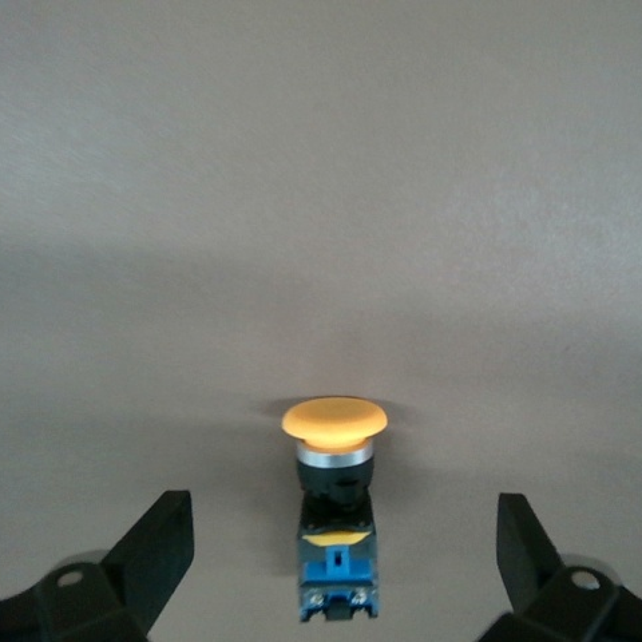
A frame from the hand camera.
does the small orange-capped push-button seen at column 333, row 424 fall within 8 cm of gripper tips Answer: Yes.
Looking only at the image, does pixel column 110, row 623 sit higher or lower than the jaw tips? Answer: Lower.
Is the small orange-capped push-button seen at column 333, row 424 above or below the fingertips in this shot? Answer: Above.
